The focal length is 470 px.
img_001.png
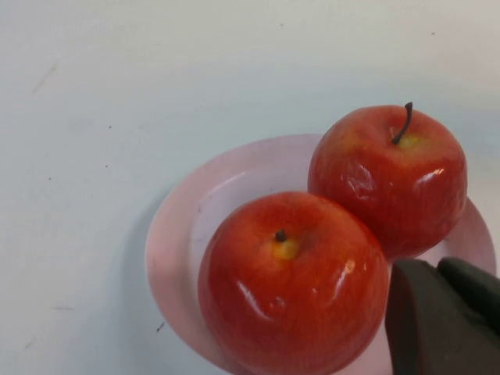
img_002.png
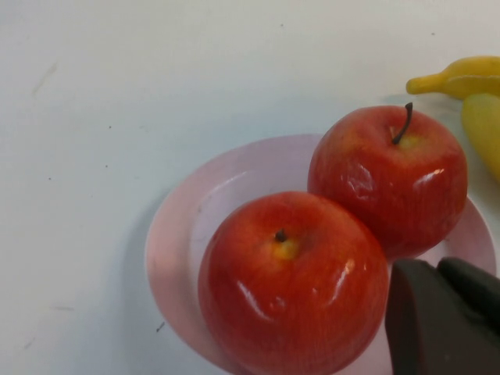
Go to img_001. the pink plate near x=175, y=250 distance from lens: 276 mm
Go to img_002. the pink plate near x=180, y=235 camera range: 285 mm
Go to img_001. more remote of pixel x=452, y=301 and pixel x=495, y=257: Pixel x=495, y=257
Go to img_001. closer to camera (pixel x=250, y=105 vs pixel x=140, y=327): Pixel x=140, y=327
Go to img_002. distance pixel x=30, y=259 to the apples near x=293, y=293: 193 mm
